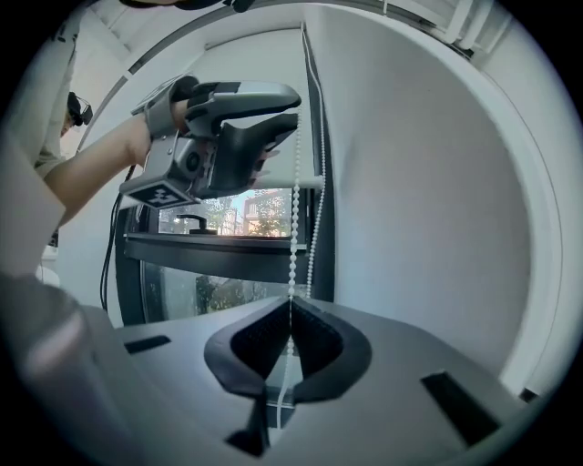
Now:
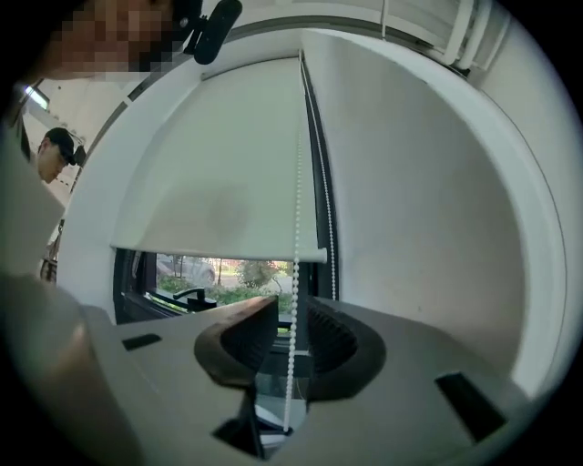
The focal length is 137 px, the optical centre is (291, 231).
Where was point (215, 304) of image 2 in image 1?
[216, 231]
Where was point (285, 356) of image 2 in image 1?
[283, 257]
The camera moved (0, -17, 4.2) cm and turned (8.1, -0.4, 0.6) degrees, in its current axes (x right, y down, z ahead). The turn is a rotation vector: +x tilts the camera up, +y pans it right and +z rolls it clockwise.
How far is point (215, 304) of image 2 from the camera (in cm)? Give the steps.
In image 1: (216, 231)
Lens distortion: too large to triangulate
Depth ≈ 37.5 cm
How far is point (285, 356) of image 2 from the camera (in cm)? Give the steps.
In image 1: (283, 257)
Lens distortion: too large to triangulate
Depth ≈ 23.1 cm
